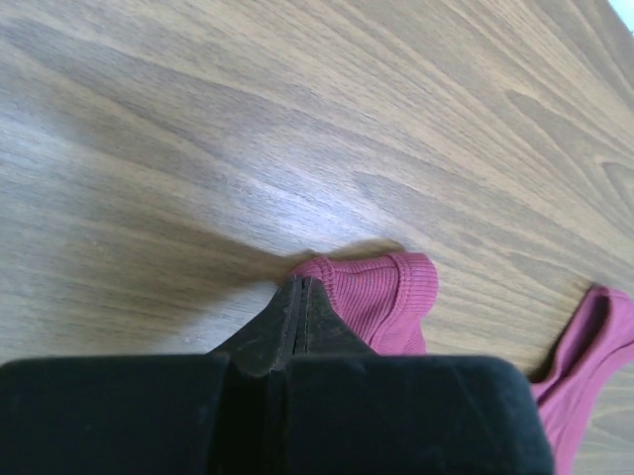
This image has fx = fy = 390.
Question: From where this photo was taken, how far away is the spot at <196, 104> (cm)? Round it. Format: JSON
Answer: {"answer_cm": 13}

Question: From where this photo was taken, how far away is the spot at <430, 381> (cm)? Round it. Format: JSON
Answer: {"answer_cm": 3}

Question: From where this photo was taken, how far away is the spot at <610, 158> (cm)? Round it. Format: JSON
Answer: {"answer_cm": 24}

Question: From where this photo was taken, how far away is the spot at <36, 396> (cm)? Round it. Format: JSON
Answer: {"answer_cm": 3}

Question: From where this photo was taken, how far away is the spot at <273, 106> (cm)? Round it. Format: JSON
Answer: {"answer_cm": 14}

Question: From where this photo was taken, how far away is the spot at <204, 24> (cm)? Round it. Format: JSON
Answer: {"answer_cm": 12}

